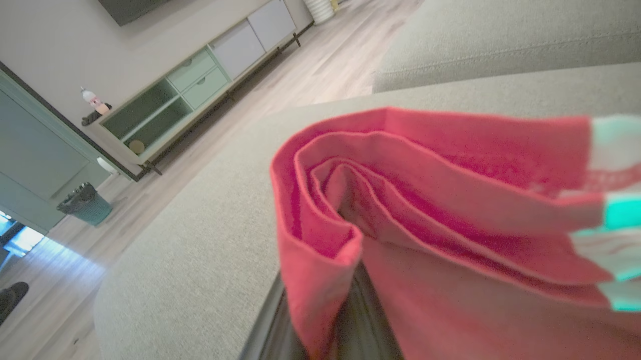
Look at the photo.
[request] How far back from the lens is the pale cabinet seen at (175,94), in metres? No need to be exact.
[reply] roughly 1.9m
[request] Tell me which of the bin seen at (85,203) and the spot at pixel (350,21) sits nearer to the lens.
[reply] the bin seen at (85,203)
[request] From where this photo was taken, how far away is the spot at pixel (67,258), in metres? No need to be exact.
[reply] roughly 1.6m
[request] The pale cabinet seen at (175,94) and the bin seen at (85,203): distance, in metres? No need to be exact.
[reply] roughly 1.0m
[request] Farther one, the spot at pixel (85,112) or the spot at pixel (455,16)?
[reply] the spot at pixel (85,112)
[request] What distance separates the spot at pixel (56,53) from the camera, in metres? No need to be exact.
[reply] roughly 1.4m
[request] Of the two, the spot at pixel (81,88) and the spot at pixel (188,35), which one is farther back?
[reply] the spot at pixel (188,35)
